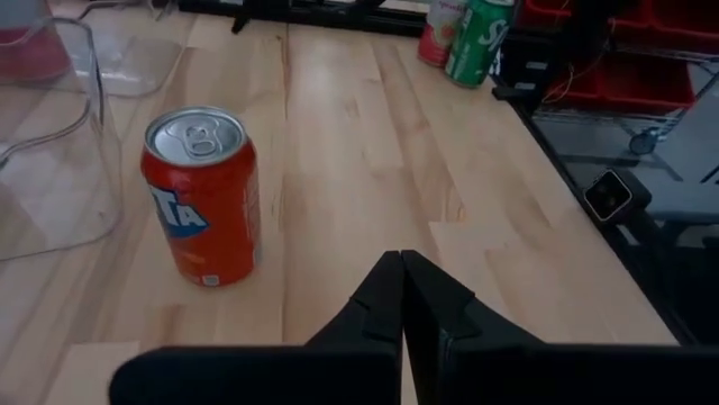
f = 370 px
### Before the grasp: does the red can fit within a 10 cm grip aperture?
Yes.

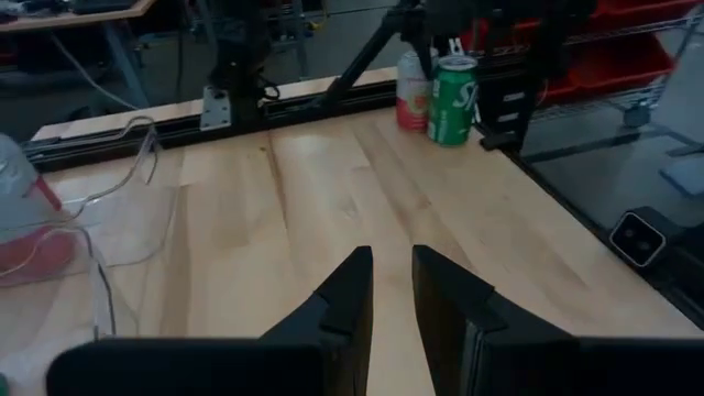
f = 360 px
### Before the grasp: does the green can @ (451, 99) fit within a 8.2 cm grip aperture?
Yes.

